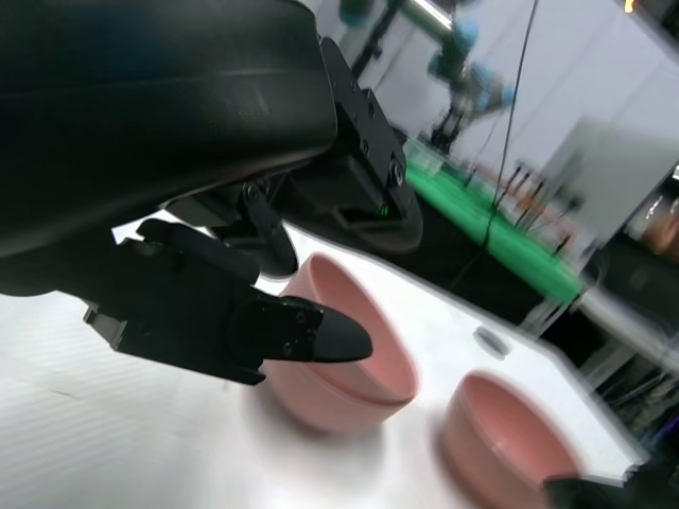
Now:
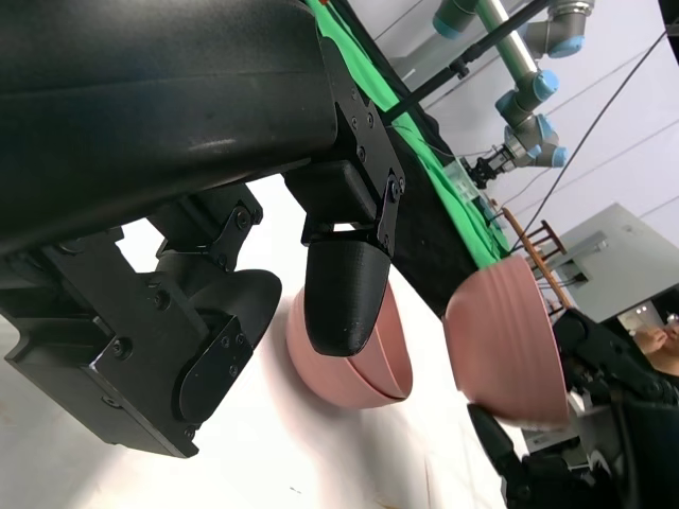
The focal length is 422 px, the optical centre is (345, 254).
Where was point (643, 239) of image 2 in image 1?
[620, 140]
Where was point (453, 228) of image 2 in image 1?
[430, 203]
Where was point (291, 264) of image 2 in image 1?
hidden
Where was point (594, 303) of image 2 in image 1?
[599, 220]
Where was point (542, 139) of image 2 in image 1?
[484, 84]
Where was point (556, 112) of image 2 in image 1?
[490, 55]
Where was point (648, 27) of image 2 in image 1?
out of view
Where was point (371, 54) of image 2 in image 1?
hidden
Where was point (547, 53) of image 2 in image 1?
[458, 4]
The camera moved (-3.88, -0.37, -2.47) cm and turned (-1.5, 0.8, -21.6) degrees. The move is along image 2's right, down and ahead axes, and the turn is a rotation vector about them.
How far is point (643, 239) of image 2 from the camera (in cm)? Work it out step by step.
In image 1: (620, 140)
Lens distortion: small
Corrected for the turn = (620, 140) rotated by (1.5, -0.8, 21.6) degrees = (637, 237)
Shift in x = 637 - 643 = -6 px, too small to triangulate
Depth ≈ 157.2 cm
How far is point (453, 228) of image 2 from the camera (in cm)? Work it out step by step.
In image 1: (430, 203)
Lens distortion: small
Corrected for the turn = (430, 203) rotated by (1.5, -0.8, 21.6) degrees = (439, 226)
Shift in x = 439 - 453 = -14 px
Pixels from centre = 439 - 345 = 94 px
Depth = (focal length * move right - pixels from centre * move ahead) / shift = (422 * (-3.88) - 94 * (-2.47)) / (-14) = (-1637.36 - (-232.18)) / (-14) = -1405.18 / (-14) = 100.4 cm
